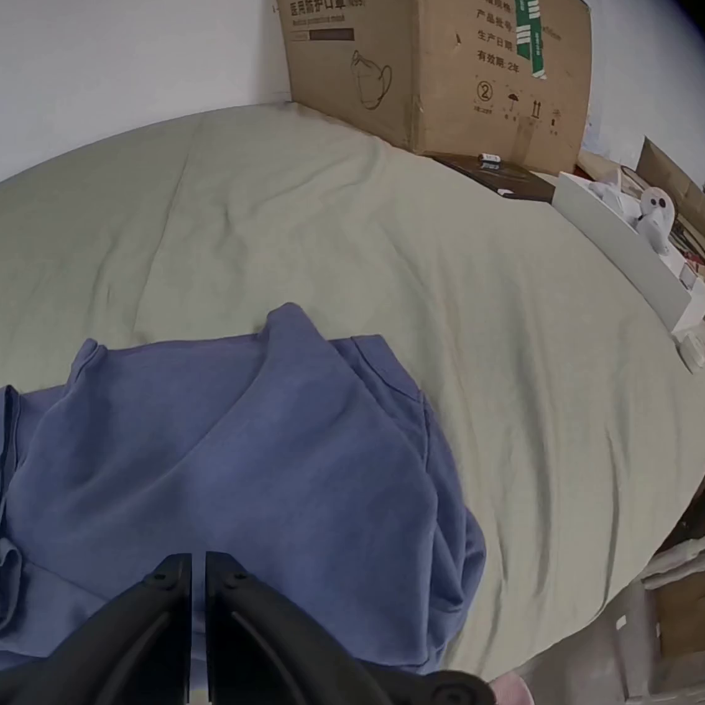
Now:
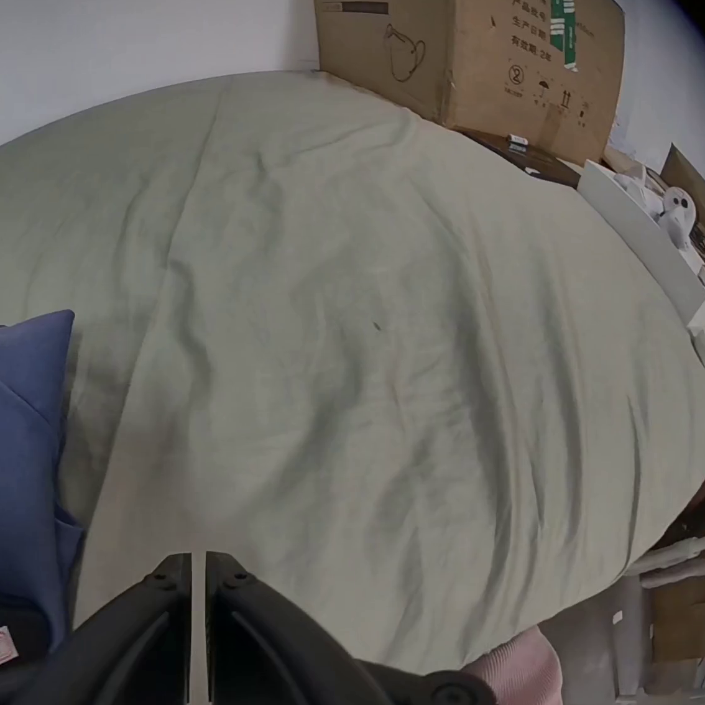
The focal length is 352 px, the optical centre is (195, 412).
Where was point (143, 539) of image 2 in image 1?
hidden
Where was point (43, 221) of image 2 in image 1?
[19, 281]
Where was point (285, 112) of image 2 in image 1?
[255, 154]
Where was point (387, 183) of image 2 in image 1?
[354, 228]
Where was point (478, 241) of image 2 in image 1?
[446, 283]
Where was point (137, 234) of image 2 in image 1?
[106, 299]
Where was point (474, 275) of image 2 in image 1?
[440, 323]
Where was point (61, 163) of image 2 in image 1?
[38, 215]
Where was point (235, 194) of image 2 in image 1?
[202, 253]
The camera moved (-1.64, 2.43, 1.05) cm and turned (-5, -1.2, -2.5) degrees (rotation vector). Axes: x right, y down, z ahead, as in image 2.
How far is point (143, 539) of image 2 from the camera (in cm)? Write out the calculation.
Match in image 1: hidden, so can't triangulate
Estimated depth ≈ 15.2 cm
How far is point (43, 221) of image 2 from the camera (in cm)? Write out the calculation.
Match in image 1: (19, 281)
Lens distortion: too large to triangulate
Estimated depth ≈ 32.9 cm
